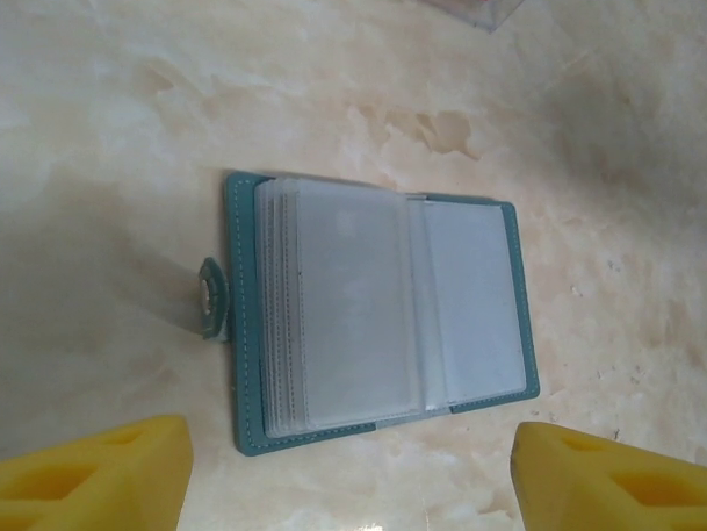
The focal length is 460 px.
Please tell me the depth of the surface at <423, 314> as seen from the camera. Give it in centimeters.

From the viewpoint of this photo, the surface at <423, 314> is 20.3 cm away.

Compute the depth of the counter seen at <88, 133> in camera coordinates. Give it in centimeters.

The counter seen at <88, 133> lies at roughly 15.3 cm from the camera.

Estimate the real-world distance between the counter seen at <88, 133> and the surface at <605, 375>. Give it in centimeters.

The Euclidean distance from the counter seen at <88, 133> to the surface at <605, 375> measures 30.2 cm.

Could you check if the card holder seen at <380, 317> is closer to the camera than 10 cm?

no

Guess how far the surface at <260, 345> is from the lens. Give it in centimeters.

The surface at <260, 345> is at a depth of 16.6 cm.

Along the viewing direction, how far away is the surface at <87, 270> in centimeters?

Measured from the camera, the surface at <87, 270> is 14.5 cm away.

Is the distance from the camera to the surface at <661, 11> smaller than the distance from the camera to the surface at <397, 371>?

no

